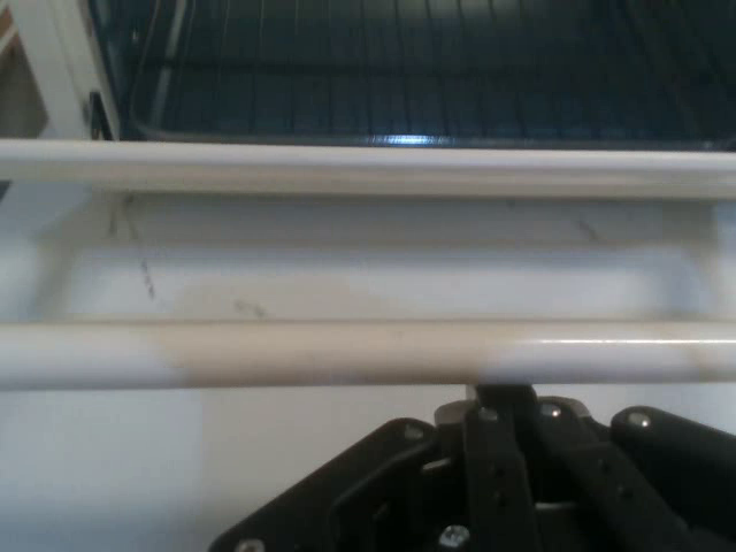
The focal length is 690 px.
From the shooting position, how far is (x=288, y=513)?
0.11m

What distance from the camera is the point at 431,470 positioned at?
128 mm

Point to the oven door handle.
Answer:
(368, 351)

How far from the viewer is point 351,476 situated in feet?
0.39
